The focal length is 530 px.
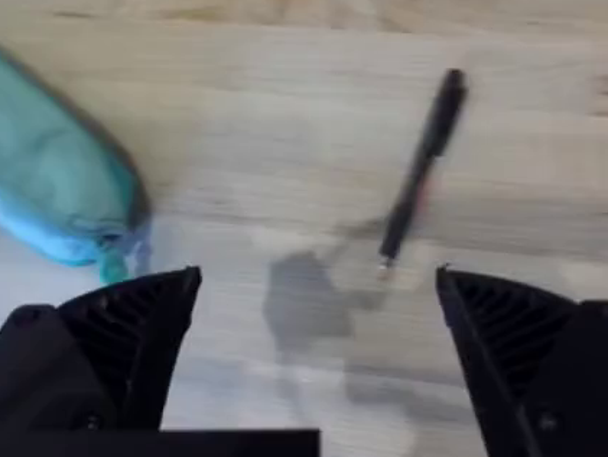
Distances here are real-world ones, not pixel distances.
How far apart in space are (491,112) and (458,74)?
33 millimetres

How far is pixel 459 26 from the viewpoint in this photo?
13.64 inches

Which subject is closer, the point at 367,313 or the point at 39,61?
the point at 367,313

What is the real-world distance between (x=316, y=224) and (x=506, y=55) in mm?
165

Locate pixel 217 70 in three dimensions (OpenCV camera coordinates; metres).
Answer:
(-0.059, -0.109, 0.365)

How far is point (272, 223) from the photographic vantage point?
359mm

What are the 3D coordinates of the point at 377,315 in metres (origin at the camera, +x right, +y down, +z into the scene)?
(0.049, 0.058, 0.349)

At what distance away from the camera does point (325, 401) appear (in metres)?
0.352

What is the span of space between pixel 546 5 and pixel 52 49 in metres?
0.338

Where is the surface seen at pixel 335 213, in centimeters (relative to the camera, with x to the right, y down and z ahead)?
(2.1, -1.0, 35.4)

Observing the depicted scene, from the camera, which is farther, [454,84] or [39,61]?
[39,61]

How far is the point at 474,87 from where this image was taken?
1.130 feet

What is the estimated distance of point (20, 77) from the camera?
1.145 ft

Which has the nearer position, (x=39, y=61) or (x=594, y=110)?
(x=594, y=110)

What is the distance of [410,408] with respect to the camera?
345 mm

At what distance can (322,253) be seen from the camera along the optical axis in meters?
0.354

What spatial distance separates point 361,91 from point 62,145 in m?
0.191

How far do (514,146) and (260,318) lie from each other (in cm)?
20.2

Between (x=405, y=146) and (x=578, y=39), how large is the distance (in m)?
0.129

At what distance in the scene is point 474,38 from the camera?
34.5 cm

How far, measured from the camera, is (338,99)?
355mm
